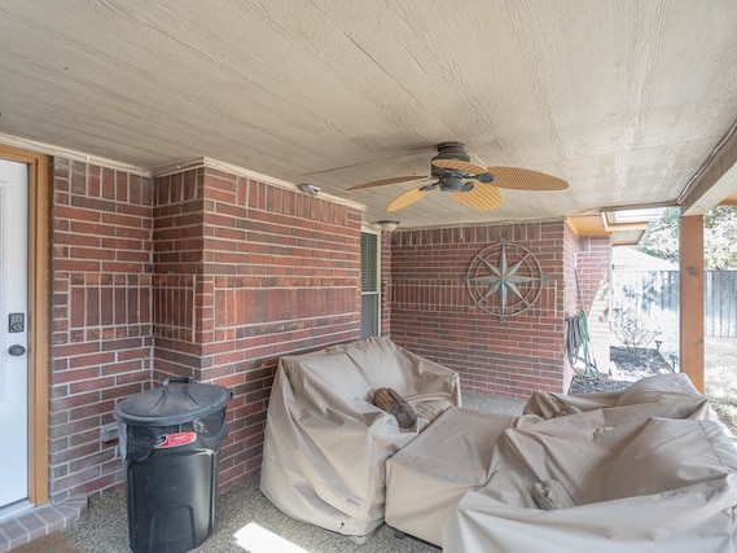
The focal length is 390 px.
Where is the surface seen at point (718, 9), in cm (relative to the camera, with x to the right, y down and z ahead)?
(97, -74, 107)

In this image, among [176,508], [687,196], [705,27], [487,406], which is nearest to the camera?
[705,27]

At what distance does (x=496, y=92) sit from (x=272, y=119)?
3.33 ft

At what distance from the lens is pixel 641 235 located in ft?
20.8

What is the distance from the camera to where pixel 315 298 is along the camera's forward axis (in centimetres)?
334

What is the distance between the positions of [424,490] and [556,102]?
1.88 m

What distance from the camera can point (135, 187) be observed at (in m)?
2.70

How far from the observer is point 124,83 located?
1.52m

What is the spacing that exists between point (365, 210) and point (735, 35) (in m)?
3.22

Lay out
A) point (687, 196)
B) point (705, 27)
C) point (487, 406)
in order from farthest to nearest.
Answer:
point (487, 406) → point (687, 196) → point (705, 27)

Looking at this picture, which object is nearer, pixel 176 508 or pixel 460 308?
pixel 176 508

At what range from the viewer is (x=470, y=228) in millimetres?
5015

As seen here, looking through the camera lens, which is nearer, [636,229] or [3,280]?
[3,280]

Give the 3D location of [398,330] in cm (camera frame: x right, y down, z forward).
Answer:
(43, 78, 561)

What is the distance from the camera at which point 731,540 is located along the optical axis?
1.02 m

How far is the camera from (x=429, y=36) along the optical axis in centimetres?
122

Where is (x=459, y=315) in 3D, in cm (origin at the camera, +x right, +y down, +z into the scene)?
(119, 51, 513)

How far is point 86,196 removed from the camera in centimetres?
244

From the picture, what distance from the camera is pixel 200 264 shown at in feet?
8.21

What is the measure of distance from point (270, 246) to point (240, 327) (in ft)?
2.07

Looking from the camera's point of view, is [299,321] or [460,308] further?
[460,308]

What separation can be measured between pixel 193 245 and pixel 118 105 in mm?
984

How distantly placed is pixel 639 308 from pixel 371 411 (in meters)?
7.64
